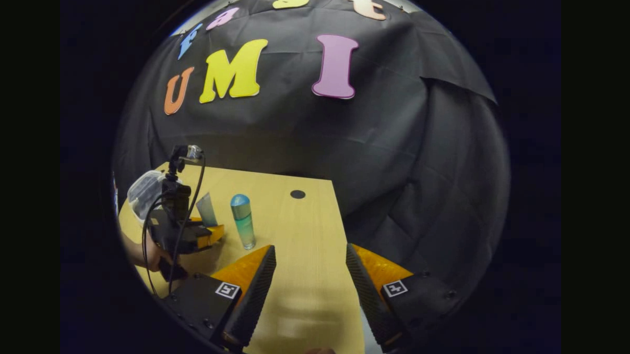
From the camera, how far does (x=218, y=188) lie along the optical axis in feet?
1.954

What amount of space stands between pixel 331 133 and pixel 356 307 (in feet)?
2.210

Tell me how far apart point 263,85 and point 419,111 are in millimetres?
715

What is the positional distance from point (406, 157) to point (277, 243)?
29.10 inches

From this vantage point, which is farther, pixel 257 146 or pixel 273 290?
pixel 257 146

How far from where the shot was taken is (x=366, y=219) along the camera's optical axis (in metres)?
0.941

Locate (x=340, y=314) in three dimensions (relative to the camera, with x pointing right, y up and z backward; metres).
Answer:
(0.055, -0.298, -0.225)

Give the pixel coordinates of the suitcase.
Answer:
(146, 191)

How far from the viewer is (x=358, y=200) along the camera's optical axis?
0.857m

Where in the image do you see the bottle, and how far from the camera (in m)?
(244,219), 0.309 m

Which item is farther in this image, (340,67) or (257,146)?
(257,146)

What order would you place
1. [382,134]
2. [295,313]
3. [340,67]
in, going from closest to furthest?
[295,313]
[340,67]
[382,134]

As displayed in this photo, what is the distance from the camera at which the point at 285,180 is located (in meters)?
0.729

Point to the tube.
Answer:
(206,209)

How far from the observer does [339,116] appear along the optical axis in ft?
2.156

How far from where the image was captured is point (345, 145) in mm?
717

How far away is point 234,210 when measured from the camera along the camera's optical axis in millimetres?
291

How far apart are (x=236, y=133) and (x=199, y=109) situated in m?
0.275

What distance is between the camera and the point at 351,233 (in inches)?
39.11

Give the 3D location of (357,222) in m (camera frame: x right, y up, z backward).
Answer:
(0.253, -0.294, -0.947)
